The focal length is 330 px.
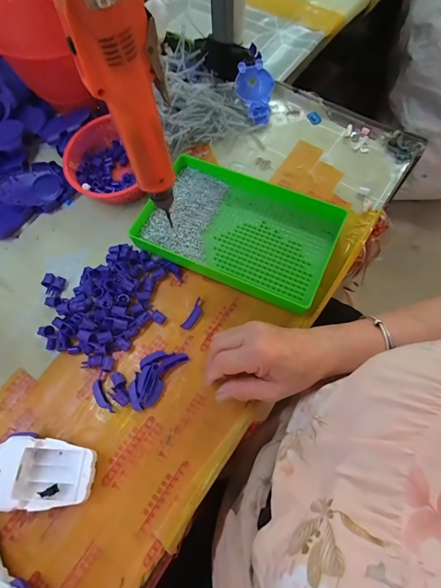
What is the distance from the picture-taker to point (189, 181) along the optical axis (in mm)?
469

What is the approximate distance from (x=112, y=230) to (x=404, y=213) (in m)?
1.212

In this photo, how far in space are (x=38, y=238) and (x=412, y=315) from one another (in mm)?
489

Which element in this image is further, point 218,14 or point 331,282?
point 218,14

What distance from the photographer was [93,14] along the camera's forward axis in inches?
6.81

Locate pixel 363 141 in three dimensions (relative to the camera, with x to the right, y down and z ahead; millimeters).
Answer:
(217, -231, 507)

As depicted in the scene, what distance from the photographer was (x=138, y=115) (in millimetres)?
229

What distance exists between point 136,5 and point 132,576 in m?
0.444

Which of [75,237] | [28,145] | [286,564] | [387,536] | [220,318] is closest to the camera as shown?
[387,536]

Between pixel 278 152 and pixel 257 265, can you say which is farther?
pixel 278 152

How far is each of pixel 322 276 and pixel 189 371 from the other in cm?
19.9

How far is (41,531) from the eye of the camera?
0.339m

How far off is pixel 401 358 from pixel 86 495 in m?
0.317

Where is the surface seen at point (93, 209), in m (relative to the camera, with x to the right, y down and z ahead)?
(-0.183, -0.122, 0.483)

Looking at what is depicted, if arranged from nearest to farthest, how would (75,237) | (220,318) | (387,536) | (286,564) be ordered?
(387,536), (286,564), (220,318), (75,237)

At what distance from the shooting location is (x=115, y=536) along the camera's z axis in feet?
1.080

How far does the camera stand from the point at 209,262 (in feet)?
1.410

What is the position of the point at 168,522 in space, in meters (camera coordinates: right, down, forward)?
(-0.052, 0.226, 0.330)

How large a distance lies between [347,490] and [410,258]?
1.267m

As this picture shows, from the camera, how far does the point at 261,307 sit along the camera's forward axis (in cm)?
41.6

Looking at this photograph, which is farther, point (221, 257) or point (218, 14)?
point (218, 14)

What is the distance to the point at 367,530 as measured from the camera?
19.2 cm

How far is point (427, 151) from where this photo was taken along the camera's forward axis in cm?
103.0
